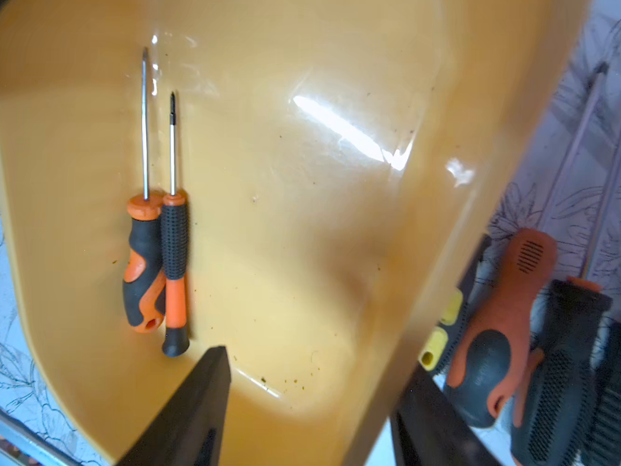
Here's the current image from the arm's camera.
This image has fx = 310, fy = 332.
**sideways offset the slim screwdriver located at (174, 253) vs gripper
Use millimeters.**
73 millimeters left

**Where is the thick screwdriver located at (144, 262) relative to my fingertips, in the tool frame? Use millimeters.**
89 millimeters left, then 22 millimeters down, then 72 millimeters forward

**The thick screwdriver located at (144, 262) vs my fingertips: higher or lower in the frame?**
Higher

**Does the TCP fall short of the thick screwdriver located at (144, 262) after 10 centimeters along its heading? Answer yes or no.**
No

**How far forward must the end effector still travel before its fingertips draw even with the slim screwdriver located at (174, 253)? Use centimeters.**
7.5 centimeters

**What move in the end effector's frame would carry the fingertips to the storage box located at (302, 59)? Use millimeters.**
3 millimeters left, then 74 millimeters up, then 77 millimeters forward

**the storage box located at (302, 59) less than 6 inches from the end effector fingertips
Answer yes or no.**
Yes

